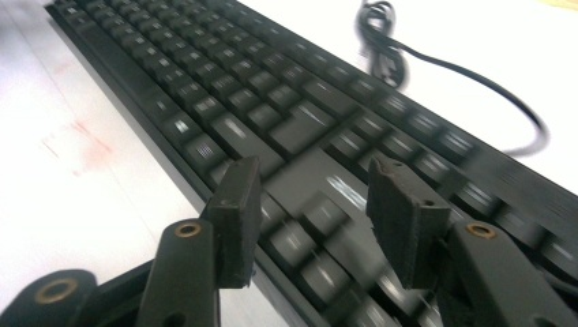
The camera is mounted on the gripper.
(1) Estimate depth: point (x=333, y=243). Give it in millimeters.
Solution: 127 millimeters
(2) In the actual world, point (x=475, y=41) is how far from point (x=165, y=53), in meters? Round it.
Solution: 0.25 meters
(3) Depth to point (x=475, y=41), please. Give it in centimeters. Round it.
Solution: 25 centimeters
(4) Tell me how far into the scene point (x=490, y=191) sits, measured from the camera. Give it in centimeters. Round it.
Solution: 14 centimeters
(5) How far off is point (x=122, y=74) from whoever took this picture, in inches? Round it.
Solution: 8 inches
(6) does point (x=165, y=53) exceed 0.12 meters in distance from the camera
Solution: yes
